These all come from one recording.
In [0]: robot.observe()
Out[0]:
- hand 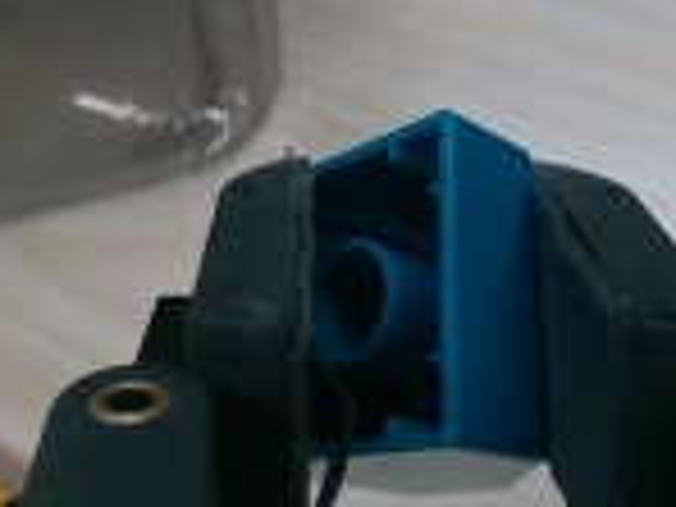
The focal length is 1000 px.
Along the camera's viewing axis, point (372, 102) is 23.7 cm out.
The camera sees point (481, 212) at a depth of 9.5 cm.
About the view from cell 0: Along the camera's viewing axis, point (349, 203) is 11.4 cm out.
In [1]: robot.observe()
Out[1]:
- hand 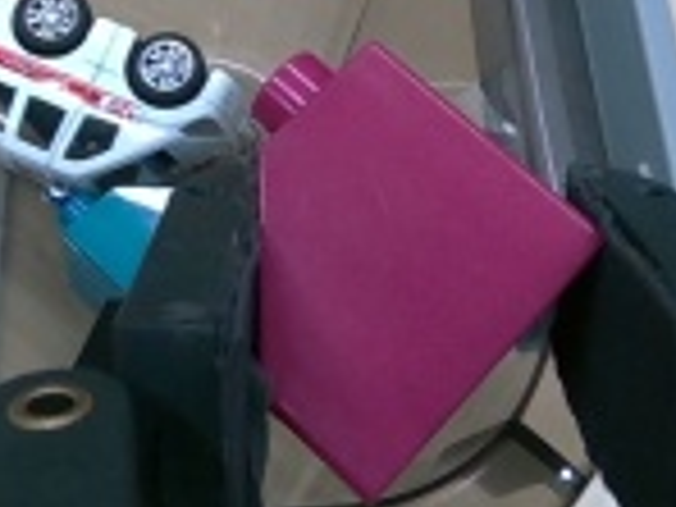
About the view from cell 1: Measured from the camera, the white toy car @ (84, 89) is 21.2 cm away.
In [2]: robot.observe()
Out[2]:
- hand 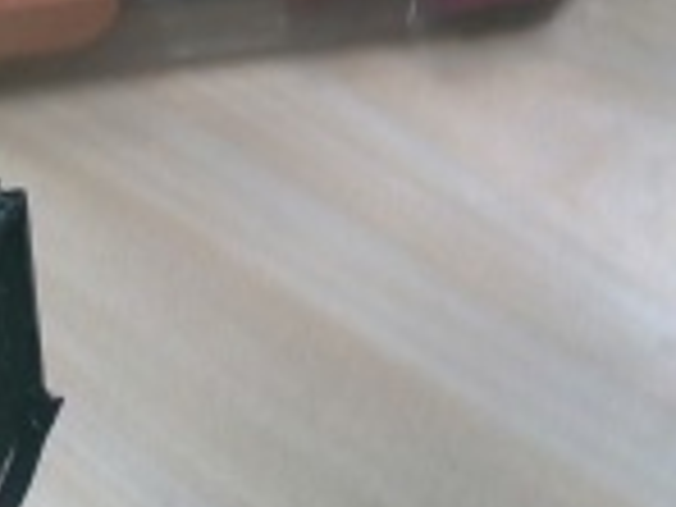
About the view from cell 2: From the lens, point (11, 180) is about 23.4 cm away.
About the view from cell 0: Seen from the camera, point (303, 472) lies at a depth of 7.8 cm.
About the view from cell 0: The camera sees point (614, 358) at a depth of 7.5 cm.
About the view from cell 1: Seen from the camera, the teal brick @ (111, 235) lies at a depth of 21.0 cm.
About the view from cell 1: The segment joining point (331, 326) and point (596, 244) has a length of 2.4 cm.
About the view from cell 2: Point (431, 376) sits 20.5 cm from the camera.
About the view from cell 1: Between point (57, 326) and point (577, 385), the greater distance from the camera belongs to point (57, 326).
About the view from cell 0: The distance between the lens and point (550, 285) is 9.2 cm.
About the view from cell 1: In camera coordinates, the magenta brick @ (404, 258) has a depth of 8.9 cm.
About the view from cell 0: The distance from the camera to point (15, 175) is 21.5 cm.
